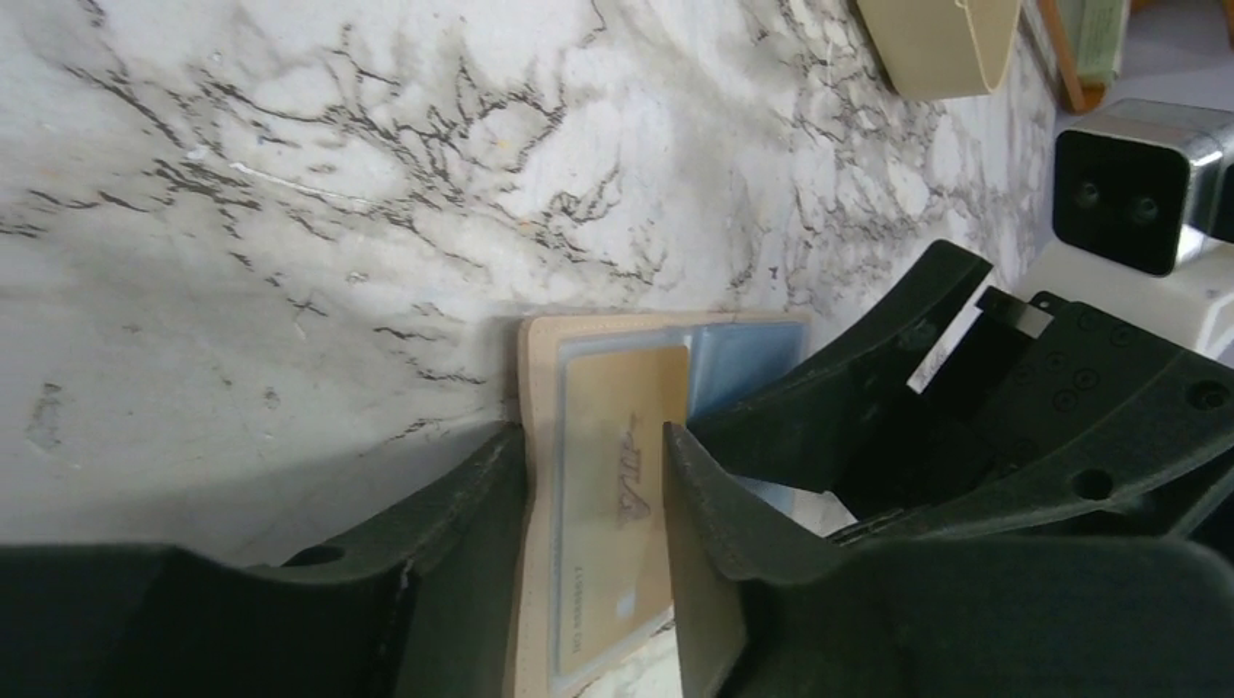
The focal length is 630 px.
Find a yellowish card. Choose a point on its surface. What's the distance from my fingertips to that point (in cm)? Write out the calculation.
Where the fingertips would meet: at (592, 436), depth ~ 14.9 cm
Yellowish card: at (627, 386), depth ~ 17.5 cm
Forward = object depth - fingertip depth = 17.5 - 14.9 = 2.6 cm
Right of the fingertips ~ 0.9 cm
Down from the fingertips ~ -1.1 cm
Distance = sqrt(forward**2 + right**2 + down**2) = sqrt(2.6**2 + 0.9**2 + (-1.1)**2) = 3.0 cm
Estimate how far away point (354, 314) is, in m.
0.121
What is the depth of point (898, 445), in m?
0.223
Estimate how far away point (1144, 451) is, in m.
0.147
